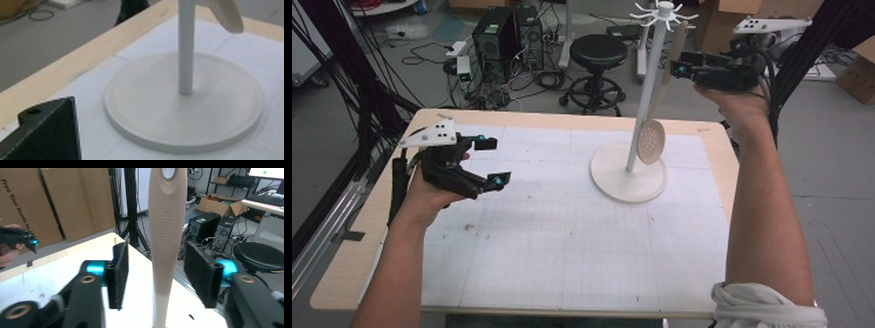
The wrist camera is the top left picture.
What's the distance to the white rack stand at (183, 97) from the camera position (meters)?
about 0.459 m
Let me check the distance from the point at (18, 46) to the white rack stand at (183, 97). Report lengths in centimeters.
about 165.0 cm
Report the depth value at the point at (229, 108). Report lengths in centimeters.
about 43.6 cm
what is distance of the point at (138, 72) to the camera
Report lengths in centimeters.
about 51.1 cm
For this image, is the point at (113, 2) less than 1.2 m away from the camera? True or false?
false
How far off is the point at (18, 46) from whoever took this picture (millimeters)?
about 1952 mm
